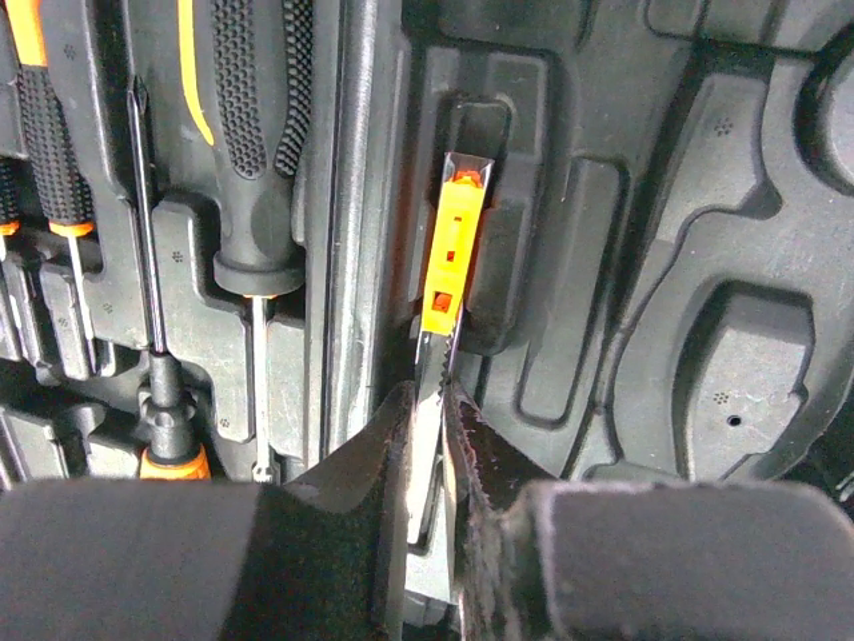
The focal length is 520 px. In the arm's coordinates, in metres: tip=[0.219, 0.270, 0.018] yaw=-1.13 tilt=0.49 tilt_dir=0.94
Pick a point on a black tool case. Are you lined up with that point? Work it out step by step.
Black tool case: pixel (659, 317)
Spot straight below the gripper: (429, 391)
Error right in the picture ≈ 0.058 m
Error up in the picture ≈ 0.028 m
Picture right, in the arm's axes = (cos(yaw), sin(yaw)) = (cos(-1.13), sin(-1.13)) = (0.427, -0.904)
Picture up, in the arm's axes = (-sin(yaw), cos(yaw)) = (0.904, 0.427)
Move = error right × picture right + error up × picture up = 0.058 × (0.427, -0.904) + 0.028 × (0.904, 0.427) = (0.050, -0.040) m
Goal = tip + move = (0.219, 0.270) + (0.050, -0.040) = (0.269, 0.230) m
Length of the move = √(0.050² + (-0.040)²) = 0.064 m
Lined up (within 0.02 m)? 0.064 ≥ 0.02, so no
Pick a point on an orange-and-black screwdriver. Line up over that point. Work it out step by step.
Orange-and-black screwdriver: pixel (60, 186)
Spot straight below the gripper: (429, 391)
Error right in the picture ≈ -0.102 m
Error up in the picture ≈ 0.056 m
Picture right, in the arm's axes = (cos(yaw), sin(yaw)) = (cos(-1.13), sin(-1.13)) = (0.427, -0.904)
Picture up, in the arm's axes = (-sin(yaw), cos(yaw)) = (0.904, 0.427)
Move = error right × picture right + error up × picture up = -0.102 × (0.427, -0.904) + 0.056 × (0.904, 0.427) = (0.007, 0.116) m
Goal = tip + move = (0.219, 0.270) + (0.007, 0.116) = (0.226, 0.386) m
Length of the move = √(0.007² + 0.116²) = 0.116 m
Lined up already (within 0.02 m)? 0.116 ≥ 0.02, so no
